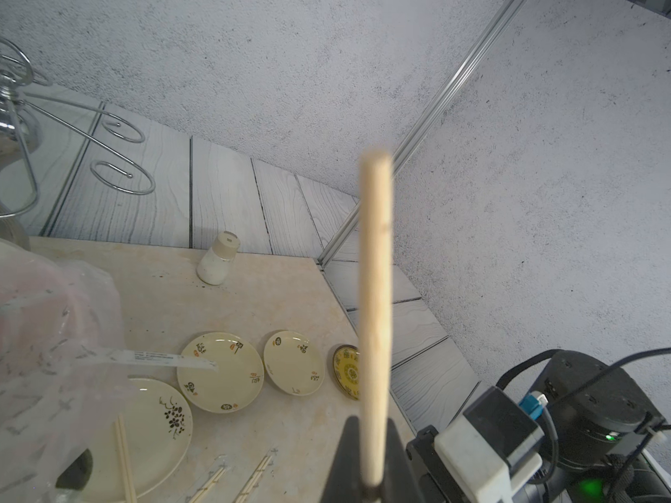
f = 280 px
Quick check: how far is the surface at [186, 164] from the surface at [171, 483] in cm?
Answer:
49.9 cm.
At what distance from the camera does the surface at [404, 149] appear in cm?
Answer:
82.9 cm.
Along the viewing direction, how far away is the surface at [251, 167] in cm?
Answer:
66.3 cm.
